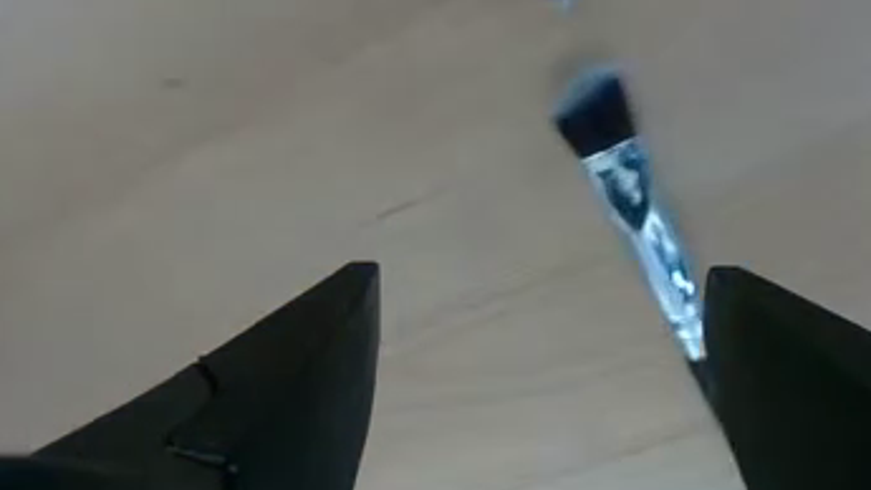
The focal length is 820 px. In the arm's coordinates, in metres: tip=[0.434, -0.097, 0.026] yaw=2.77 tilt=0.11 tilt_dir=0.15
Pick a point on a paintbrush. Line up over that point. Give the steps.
Paintbrush: pixel (639, 210)
Spot straight below the gripper: (542, 197)
Gap right in the image ≈ 0.016 m
Gap up in the image ≈ 0.000 m
Image right, in the arm's axes = (cos(yaw), sin(yaw)) = (cos(2.77), sin(2.77)) = (-0.932, 0.363)
Image up, in the arm's axes = (-sin(yaw), cos(yaw)) = (-0.363, -0.932)
Move = gap right × image right + gap up × image up = 0.016 × (-0.932, 0.363) + 0.000 × (-0.363, -0.932) = (-0.015, 0.006) m
Goal = tip + move = (0.434, -0.097) + (-0.015, 0.006) = (0.419, -0.091) m
Distance to move = √((-0.015)² + 0.006²) = 0.016 m
Lined up already (within 0.02 m)? 0.016 < 0.02, so yes
